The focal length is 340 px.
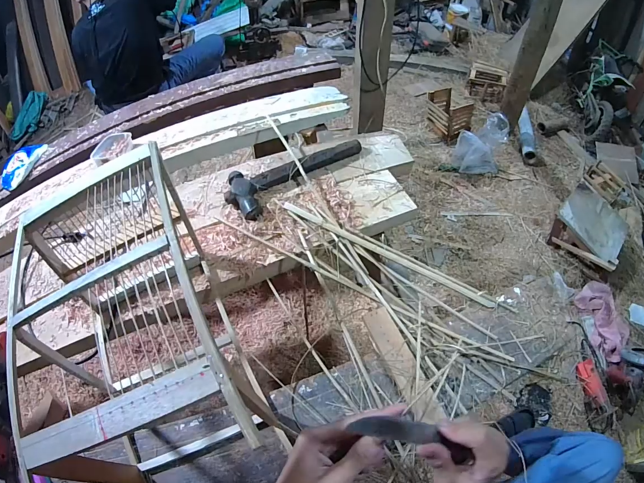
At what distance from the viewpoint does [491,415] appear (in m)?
0.84

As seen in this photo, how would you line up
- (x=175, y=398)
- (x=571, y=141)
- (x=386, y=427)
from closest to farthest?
(x=175, y=398)
(x=386, y=427)
(x=571, y=141)

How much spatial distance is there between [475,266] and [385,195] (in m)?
0.70

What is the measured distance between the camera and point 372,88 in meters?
1.14

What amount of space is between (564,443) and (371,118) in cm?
123.6

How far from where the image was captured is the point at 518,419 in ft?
2.50

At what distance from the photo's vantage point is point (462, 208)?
1.32 meters

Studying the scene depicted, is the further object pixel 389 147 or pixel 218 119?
pixel 218 119

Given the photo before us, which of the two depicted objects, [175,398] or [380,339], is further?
[380,339]

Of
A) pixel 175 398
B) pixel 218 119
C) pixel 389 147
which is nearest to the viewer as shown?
pixel 175 398

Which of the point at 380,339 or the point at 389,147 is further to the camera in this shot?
the point at 389,147

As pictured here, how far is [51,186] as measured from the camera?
67.3cm

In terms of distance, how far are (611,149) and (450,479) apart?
233.3 centimetres

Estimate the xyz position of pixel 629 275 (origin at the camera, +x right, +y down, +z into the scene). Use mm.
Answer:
(1432, 145, 1119)

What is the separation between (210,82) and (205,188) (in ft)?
1.39

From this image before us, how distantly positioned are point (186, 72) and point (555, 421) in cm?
208.0

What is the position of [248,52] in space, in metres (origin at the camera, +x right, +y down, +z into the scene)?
(-0.544, -1.322, 2.111)

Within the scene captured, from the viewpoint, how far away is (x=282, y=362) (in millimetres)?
839

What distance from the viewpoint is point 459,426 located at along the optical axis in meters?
0.25

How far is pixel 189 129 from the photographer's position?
74.2 centimetres

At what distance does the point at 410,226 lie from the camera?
1.24 meters

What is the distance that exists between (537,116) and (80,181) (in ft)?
8.19

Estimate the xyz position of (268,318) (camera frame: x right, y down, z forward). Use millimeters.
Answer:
(-150, 213, 930)
